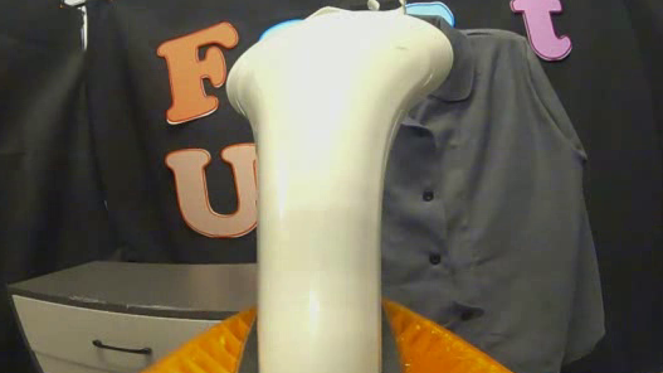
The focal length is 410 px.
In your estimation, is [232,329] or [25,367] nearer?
[232,329]

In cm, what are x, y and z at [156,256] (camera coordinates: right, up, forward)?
(-58.2, -28.4, 128.6)

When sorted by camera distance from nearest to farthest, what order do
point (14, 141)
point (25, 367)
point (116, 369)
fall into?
point (116, 369)
point (25, 367)
point (14, 141)

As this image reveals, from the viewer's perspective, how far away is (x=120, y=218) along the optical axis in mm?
1264

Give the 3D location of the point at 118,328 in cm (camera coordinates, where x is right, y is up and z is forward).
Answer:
(-33.7, -27.5, 56.9)

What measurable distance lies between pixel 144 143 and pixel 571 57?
4.781 feet

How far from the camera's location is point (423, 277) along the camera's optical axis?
0.53 metres

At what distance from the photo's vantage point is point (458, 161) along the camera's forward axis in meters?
0.54

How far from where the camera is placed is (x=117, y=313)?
1.866 feet

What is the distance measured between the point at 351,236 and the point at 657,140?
1.51 m

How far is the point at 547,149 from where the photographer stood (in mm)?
503

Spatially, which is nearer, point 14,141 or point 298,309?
point 298,309

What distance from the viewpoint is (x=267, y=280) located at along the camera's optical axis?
113mm

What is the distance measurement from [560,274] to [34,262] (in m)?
1.21

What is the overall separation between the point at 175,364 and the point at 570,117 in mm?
1339

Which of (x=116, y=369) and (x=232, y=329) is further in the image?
(x=116, y=369)

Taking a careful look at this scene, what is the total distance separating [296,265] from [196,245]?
49.19 inches

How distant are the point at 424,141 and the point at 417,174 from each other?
0.168 ft

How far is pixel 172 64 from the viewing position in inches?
47.82

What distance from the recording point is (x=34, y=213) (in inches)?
37.20

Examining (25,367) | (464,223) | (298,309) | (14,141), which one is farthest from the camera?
(14,141)

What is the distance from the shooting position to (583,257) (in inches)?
19.72

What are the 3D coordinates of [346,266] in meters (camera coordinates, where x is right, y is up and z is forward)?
(0.004, -0.025, 0.110)
